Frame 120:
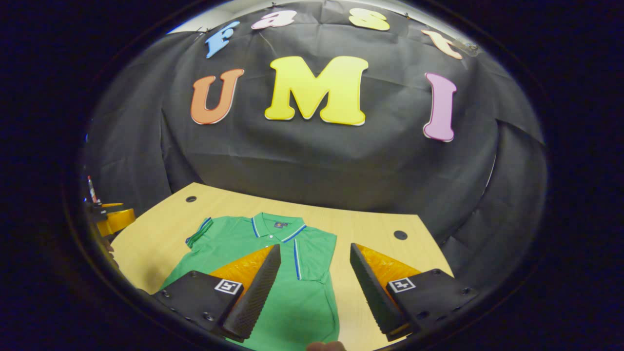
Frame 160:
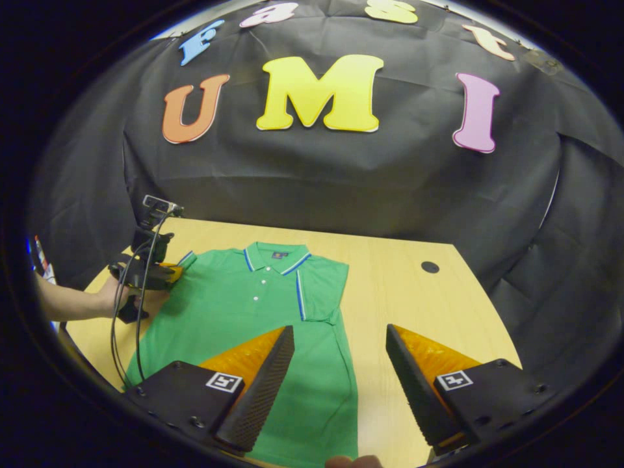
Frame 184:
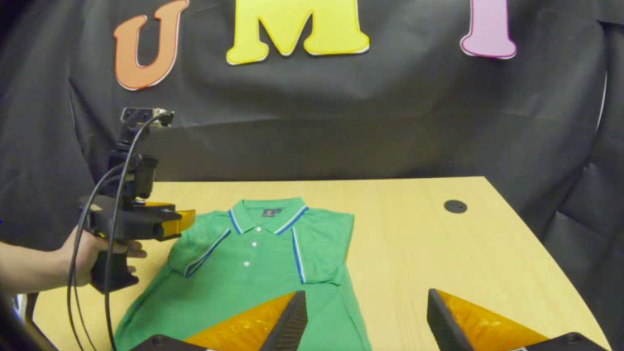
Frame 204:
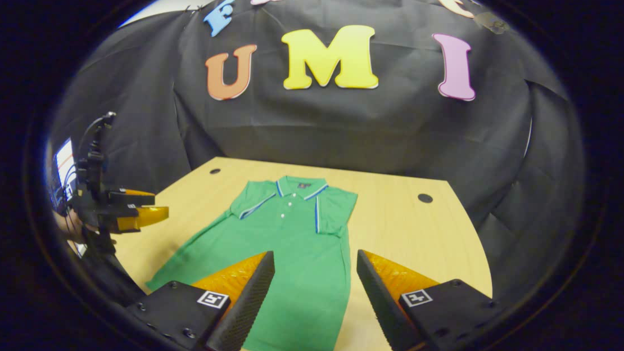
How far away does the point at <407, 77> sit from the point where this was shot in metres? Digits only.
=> 0.441
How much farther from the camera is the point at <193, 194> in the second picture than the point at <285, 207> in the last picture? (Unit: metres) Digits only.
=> 0.165
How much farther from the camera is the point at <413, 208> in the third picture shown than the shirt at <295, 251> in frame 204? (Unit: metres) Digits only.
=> 0.175
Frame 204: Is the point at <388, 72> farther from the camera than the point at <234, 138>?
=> no
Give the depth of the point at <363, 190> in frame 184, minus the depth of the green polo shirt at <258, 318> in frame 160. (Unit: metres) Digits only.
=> 0.275
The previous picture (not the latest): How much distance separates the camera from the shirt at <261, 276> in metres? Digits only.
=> 0.410
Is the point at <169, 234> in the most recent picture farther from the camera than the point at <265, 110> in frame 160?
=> no
